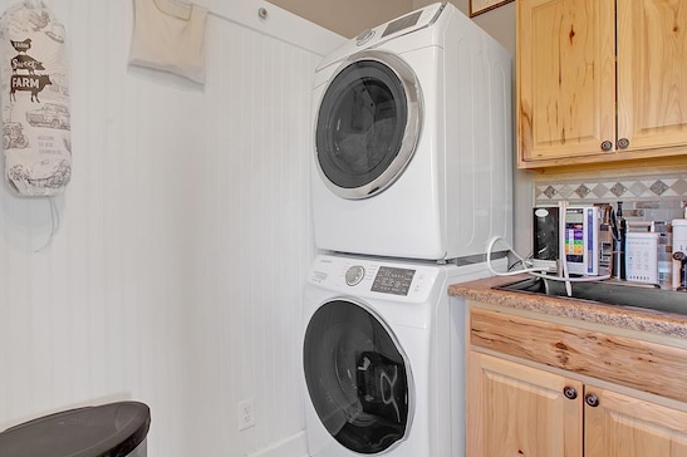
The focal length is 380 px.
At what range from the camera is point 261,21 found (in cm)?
167

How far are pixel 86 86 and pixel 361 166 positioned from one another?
97cm

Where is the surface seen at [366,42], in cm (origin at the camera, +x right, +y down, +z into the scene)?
(9, -77, 157)

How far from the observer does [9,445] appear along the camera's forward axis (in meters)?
0.89

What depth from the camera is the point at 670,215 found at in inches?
56.4

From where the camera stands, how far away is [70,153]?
119 centimetres

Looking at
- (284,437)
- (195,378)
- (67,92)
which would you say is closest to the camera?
(67,92)

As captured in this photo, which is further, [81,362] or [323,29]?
[323,29]

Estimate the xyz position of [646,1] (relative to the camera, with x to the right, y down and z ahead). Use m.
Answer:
(1.02, -0.76, 1.26)

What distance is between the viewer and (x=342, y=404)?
1.60 m

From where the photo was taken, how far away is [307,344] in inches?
66.4

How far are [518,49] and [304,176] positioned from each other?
3.57ft

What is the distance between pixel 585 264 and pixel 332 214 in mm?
1039

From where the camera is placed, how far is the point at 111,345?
4.29ft

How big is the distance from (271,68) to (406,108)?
710 mm

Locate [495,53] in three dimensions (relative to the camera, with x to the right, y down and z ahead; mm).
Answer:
(666, -765, 1657)

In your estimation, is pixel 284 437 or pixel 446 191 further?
pixel 284 437

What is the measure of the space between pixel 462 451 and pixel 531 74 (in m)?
1.51

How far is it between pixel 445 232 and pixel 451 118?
1.37 ft

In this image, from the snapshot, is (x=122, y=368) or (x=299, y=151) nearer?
(x=122, y=368)

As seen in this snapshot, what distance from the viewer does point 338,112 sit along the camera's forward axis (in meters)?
1.66

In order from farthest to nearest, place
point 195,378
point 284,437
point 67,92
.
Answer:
point 284,437
point 195,378
point 67,92

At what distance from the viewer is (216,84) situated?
1547 mm
